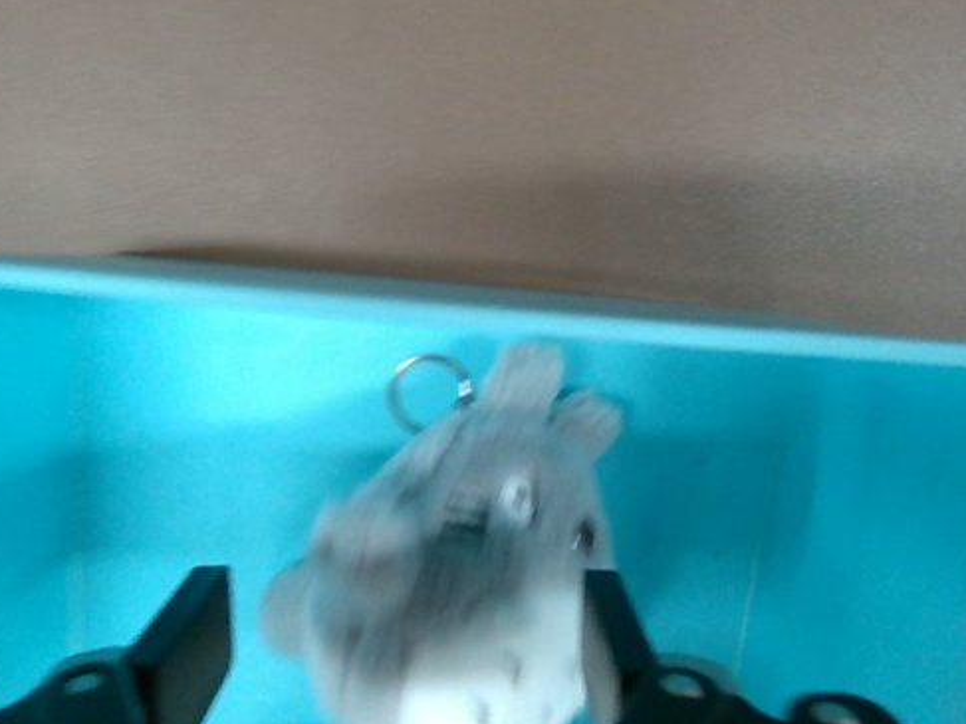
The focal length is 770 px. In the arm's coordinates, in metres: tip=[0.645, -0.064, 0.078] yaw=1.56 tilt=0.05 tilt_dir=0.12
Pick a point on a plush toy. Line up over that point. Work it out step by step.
Plush toy: at (467, 627)
Spot straight below the gripper: (404, 626)
Offset right in the picture ≈ 0.013 m
Offset up in the picture ≈ 0.003 m
Picture right, in the arm's axes = (cos(yaw), sin(yaw)) = (cos(1.56), sin(1.56)) = (0.011, 1.000)
Picture up, in the arm's axes = (-sin(yaw), cos(yaw)) = (-1.000, 0.011)
Move = offset right × picture right + offset up × picture up = 0.013 × (0.011, 1.000) + 0.003 × (-1.000, 0.011) = (-0.003, 0.013) m
New position = tip + move = (0.645, -0.064) + (-0.003, 0.013) = (0.642, -0.051) m
Distance to move = √((-0.003)² + 0.013²) = 0.013 m
Already lined up (within 0.02 m)? 0.013 < 0.02, so yes
